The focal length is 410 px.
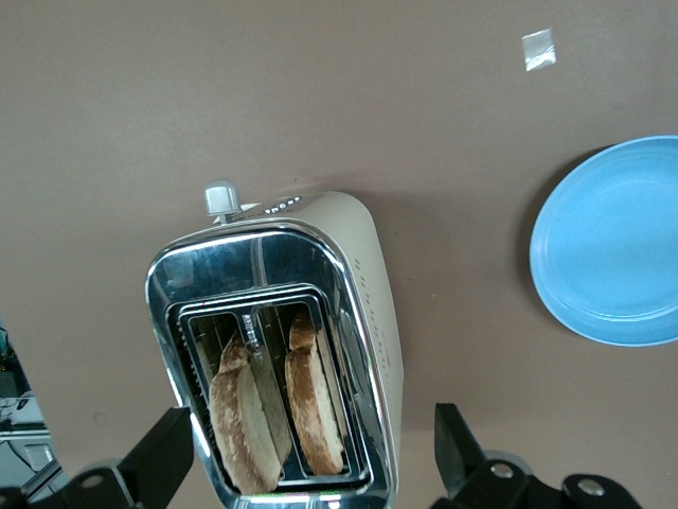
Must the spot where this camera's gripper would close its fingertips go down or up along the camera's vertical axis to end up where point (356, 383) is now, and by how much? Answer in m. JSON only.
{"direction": "down", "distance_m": 0.023}

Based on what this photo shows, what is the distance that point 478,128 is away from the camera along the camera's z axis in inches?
15.36

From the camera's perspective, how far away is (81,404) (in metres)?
0.563

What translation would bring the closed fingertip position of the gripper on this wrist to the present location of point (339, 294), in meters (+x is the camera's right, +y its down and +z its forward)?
(0.009, -0.040, 0.100)

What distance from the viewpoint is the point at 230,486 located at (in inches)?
12.51

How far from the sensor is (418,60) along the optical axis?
383 millimetres

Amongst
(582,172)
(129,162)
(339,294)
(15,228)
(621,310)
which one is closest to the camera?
(339,294)

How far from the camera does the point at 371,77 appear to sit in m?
0.393

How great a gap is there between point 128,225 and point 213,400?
12.00 inches

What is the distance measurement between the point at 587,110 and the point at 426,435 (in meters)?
0.387

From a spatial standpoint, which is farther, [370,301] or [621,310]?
[621,310]

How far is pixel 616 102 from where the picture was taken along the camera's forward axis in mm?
366

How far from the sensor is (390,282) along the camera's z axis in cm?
44.6

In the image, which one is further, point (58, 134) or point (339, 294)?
point (58, 134)

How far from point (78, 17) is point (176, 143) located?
157 millimetres

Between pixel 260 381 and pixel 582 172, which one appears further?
pixel 582 172

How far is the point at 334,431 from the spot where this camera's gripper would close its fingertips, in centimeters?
12.4

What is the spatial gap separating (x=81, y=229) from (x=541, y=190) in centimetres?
51.5

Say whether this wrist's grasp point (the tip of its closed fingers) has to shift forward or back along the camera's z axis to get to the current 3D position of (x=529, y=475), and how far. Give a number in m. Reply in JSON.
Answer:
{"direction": "back", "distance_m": 0.061}

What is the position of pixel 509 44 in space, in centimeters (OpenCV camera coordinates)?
(15.0, -19.4, 36.7)

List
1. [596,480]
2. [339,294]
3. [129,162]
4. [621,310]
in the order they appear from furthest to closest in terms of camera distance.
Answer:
[129,162] → [621,310] → [339,294] → [596,480]

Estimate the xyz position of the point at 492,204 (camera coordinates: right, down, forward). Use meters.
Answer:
(0.149, -0.054, 0.407)

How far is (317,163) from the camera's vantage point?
423mm

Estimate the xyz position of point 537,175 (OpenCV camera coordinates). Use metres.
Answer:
(0.188, -0.080, 0.393)

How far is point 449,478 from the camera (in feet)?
0.422

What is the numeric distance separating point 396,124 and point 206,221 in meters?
0.232

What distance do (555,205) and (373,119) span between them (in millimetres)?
191
